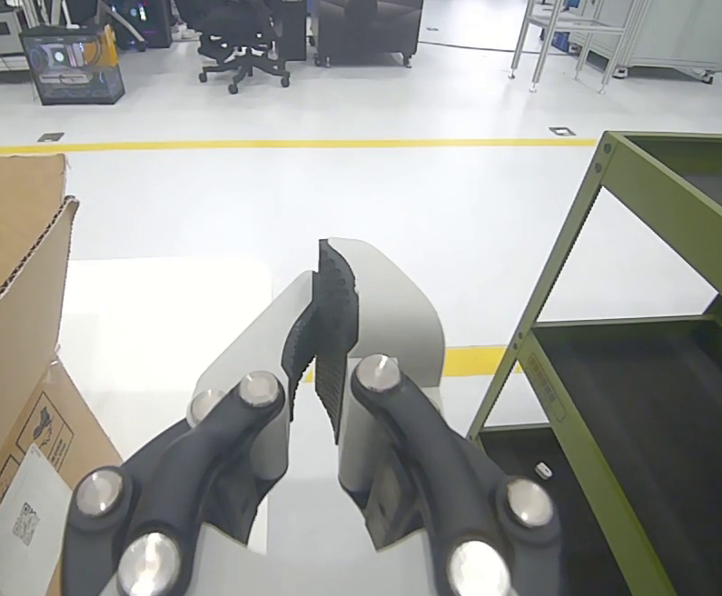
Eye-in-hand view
| camera range to the green cart at pixel column 666, row 445 | 63 centimeters |
| pixel column 630, row 24 z distance from camera | 305 centimeters |
| pixel column 186, row 485 depth (from camera) | 7 centimeters |
| distant one of pixel column 689, row 235, pixel column 570, row 578 | Pixel column 570, row 578 |
